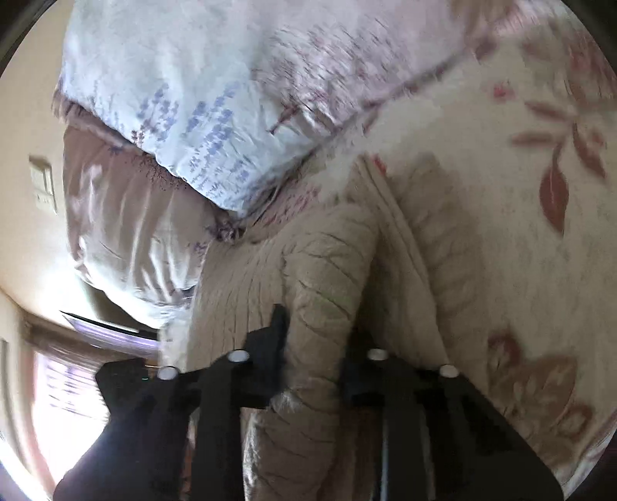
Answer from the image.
Input: which of the lavender pillow seen at (201, 108) and the point at (317, 306) does the camera see from farther away
Output: the lavender pillow seen at (201, 108)
Input: Depth check: is the point at (481, 312) in front of the point at (456, 223) from the camera's point of view? Yes or no?
Output: yes
Input: How far away from the viewer does the point at (341, 185) sit in inches?
Output: 7.2 inches
Input: For this image, determine the depth of the point at (441, 224). Use inches.
Output: 4.3 inches
